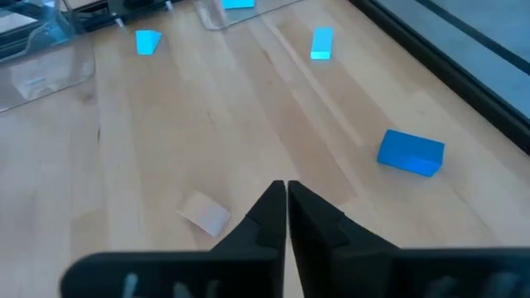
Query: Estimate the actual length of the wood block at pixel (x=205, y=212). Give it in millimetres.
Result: 55 mm
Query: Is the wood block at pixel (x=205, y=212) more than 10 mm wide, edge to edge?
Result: Yes
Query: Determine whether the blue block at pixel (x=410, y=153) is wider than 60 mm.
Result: No
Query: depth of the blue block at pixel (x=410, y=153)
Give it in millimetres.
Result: 295 mm
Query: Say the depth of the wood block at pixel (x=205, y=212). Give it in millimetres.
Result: 296 mm
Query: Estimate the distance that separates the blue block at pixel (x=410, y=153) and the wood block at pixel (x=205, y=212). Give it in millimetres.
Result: 235 mm
